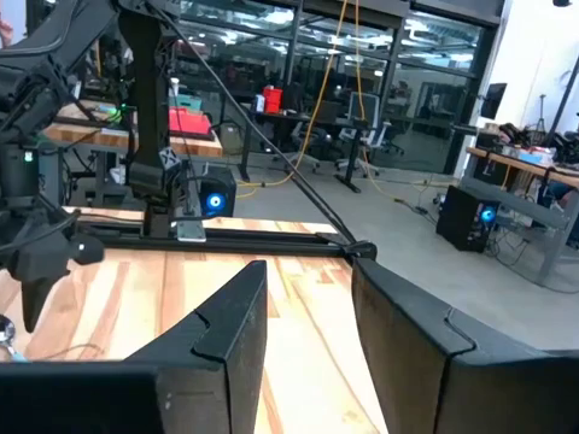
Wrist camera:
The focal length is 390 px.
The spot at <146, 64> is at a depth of 0.56 m.
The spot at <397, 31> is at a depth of 4.92 m.
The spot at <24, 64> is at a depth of 0.36 m.
